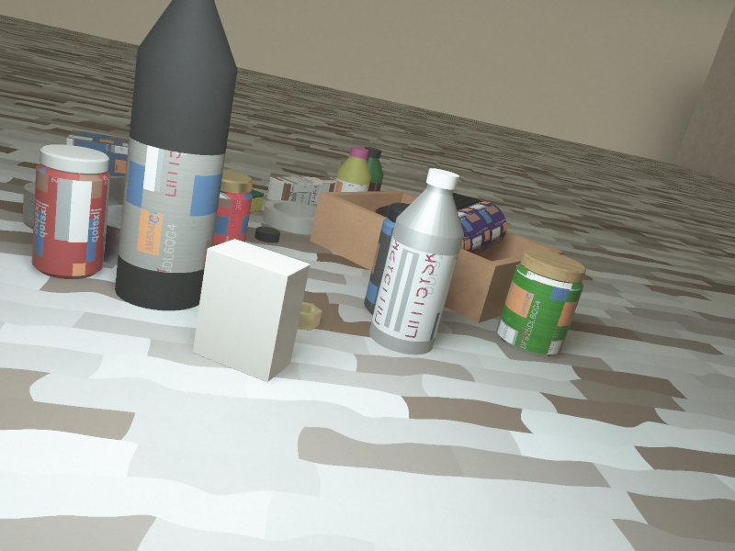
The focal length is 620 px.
Comparing the box at [250, 309] and the jar at [70, 211], the smaller distance from the camera belongs to the box.
Between pixel [75, 481] and pixel [545, 259], the nearer to the camera turns out to be pixel [75, 481].
The camera is separated from the bottle at [419, 269] by 60 cm.
When pixel [82, 264] and pixel [164, 88] are compared by camera distance, the farther is pixel [82, 264].
For pixel [441, 186] versus pixel [462, 534], the deeper object is pixel [441, 186].
Judging by eye, pixel [447, 229] is 59 cm from the camera.
A string stretched from the jar at [70, 211] to pixel [75, 481] would measure 31 cm.
